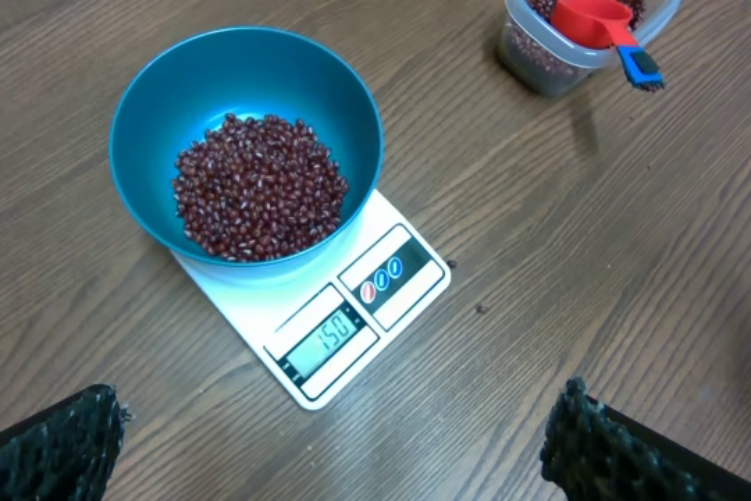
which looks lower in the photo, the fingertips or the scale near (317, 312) The fingertips
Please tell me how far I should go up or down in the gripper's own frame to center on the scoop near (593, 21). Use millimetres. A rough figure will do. Up by 81 mm
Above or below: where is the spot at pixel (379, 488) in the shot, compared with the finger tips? Below
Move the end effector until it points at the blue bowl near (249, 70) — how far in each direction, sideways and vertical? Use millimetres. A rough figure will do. Left by 67 mm and up by 47 mm
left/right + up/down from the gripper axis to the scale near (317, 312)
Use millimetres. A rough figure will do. Left by 18 mm and down by 112 mm
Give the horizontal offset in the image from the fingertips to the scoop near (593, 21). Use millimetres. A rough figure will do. Right by 211 mm
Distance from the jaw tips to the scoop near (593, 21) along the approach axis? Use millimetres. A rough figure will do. 354 mm
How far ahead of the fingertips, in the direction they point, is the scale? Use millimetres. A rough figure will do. 205 mm
